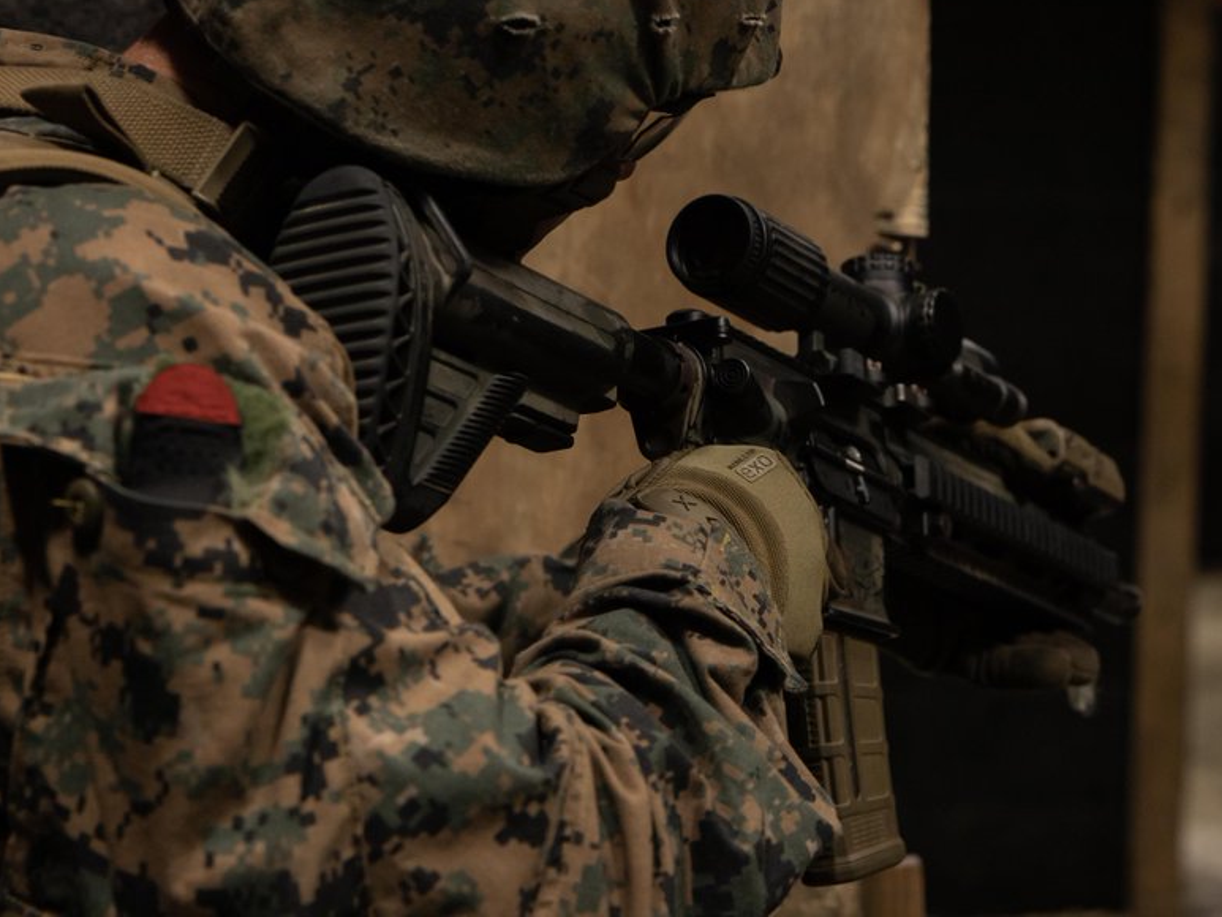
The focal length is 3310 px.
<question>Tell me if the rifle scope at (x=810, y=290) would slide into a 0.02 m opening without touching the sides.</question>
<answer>no</answer>
